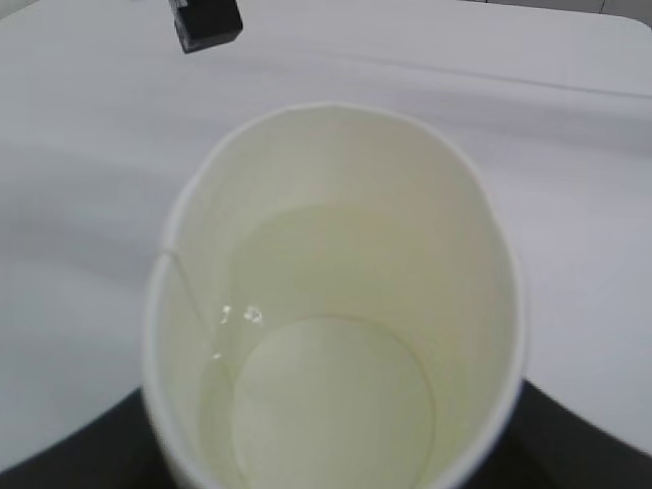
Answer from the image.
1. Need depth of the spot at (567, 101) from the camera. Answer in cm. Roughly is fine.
Its depth is about 36 centimeters.
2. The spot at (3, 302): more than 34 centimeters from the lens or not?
No
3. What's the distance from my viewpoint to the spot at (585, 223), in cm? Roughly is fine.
Around 27 centimeters.
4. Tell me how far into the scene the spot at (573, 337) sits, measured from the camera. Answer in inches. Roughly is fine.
Somewhere near 8 inches.
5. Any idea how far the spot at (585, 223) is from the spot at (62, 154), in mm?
About 310 millimeters apart.
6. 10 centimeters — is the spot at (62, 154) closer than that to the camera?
No
